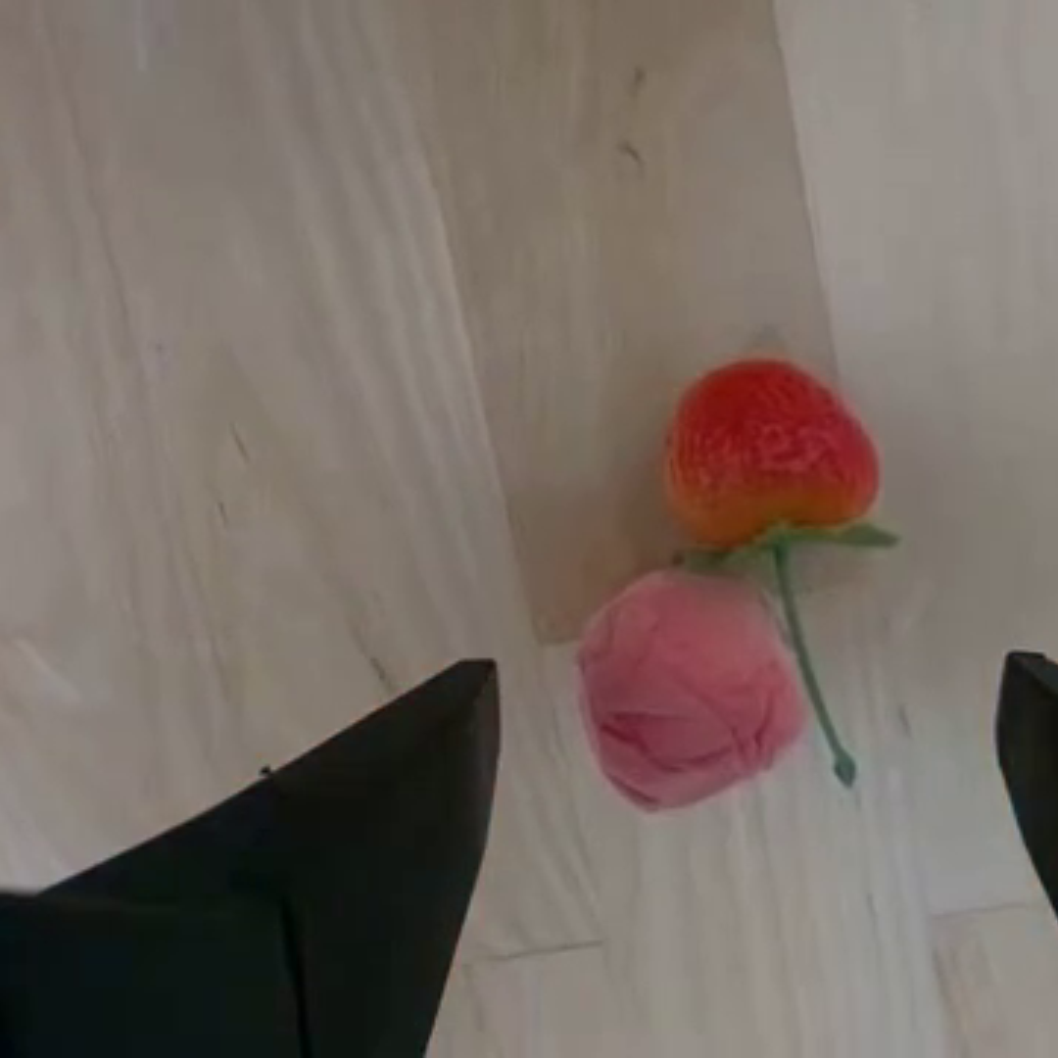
Rotate this image 180 degrees: would the small pink round fruit seen at x=686, y=662 then appear lower than the red strawberry seen at x=771, y=459?
No.
Reading the picture downward from its upper edge, which comes last, the red strawberry seen at x=771, y=459 or the small pink round fruit seen at x=686, y=662?
The small pink round fruit.
